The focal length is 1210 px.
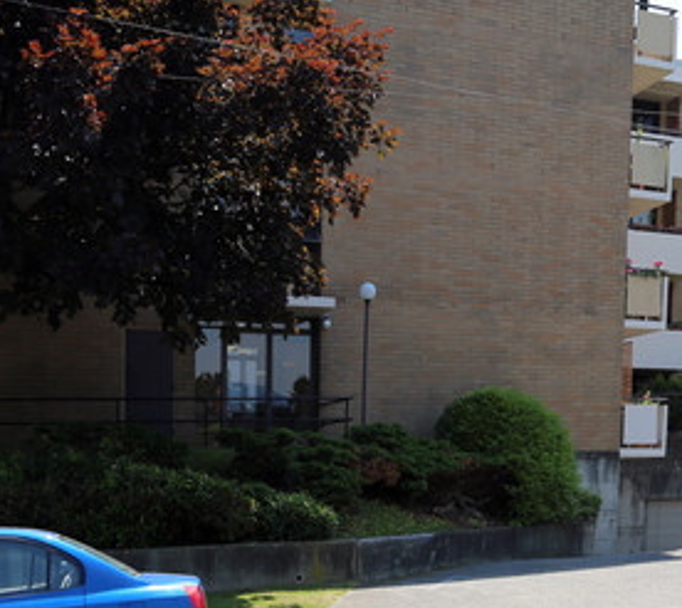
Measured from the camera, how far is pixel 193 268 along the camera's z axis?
1425cm

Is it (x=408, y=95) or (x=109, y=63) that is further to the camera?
(x=408, y=95)

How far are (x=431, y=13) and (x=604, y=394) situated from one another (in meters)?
7.85

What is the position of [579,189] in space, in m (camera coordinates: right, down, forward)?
(4.50, -2.17, 22.56)

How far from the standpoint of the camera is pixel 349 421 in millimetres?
20660

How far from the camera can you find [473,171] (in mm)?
21581

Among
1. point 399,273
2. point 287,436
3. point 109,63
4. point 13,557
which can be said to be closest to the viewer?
point 13,557

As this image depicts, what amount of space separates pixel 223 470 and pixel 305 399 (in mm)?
3625

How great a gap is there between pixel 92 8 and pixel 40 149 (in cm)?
190

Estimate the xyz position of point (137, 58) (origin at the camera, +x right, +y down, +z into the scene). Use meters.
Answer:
(-2.24, -2.70, 13.14)

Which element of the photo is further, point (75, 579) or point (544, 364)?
point (544, 364)

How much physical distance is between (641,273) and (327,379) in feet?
25.1

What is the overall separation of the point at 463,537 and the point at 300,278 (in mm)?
4527

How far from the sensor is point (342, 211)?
67.2ft

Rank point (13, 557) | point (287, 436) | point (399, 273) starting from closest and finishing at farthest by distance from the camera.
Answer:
point (13, 557)
point (287, 436)
point (399, 273)

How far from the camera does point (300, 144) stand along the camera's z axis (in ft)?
48.1

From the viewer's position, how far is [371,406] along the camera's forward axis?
69.0ft

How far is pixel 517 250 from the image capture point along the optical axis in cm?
2202

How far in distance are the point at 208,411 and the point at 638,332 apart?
10.0 metres

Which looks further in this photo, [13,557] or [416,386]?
[416,386]

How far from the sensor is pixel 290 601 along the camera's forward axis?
14.0 metres

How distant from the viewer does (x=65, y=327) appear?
63.1 feet

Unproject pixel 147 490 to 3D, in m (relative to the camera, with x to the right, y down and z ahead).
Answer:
(-2.28, 2.18, 14.57)
